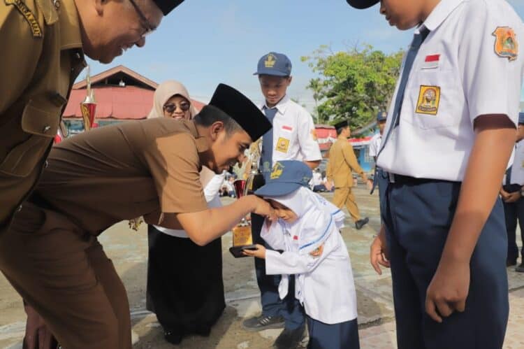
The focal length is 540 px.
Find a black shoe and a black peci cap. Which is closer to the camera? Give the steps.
Black shoe: pixel (263, 323), depth ~ 274.1 cm
Black peci cap: pixel (241, 110), depth ~ 212.5 cm
Depths: 212.5 < 274.1
Closer: black peci cap
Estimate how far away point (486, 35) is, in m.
1.447
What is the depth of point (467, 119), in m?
1.490
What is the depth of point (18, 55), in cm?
131.2
